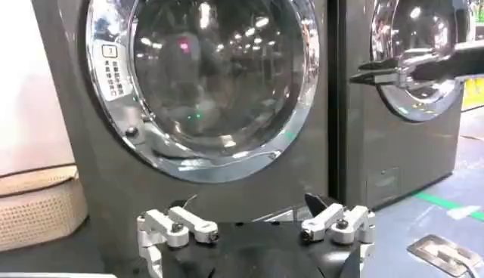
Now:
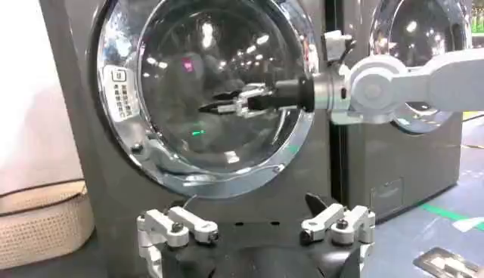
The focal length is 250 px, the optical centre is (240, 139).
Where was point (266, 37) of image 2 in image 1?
[266, 20]
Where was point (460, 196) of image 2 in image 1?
[456, 185]
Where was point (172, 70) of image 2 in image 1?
[167, 51]
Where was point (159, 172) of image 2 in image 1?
[154, 156]
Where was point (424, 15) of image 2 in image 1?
[428, 1]
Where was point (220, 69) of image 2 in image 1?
[218, 52]
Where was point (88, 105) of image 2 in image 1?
[78, 84]
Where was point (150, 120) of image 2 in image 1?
[144, 101]
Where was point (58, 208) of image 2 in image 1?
[50, 192]
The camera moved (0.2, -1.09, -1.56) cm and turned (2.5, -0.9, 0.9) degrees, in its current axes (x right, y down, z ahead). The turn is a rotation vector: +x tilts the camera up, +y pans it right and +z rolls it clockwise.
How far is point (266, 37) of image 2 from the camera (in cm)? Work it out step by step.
Same point in image 1: (266, 20)
Lens distortion: small
Without the rotation = (266, 20) rotated by (-2.5, 0.9, -0.9) degrees = (268, 33)
Disparity in y = 33 − 37 = -4 px, too small to triangulate
Estimated depth ≈ 61.9 cm
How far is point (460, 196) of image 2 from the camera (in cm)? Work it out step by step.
Same point in image 1: (456, 185)
Lens distortion: small
Without the rotation = (456, 185) rotated by (-2.5, 0.9, -0.9) degrees = (466, 194)
Disparity in x = 466 − 460 = 6 px, too small to triangulate
Estimated depth ≈ 99.5 cm
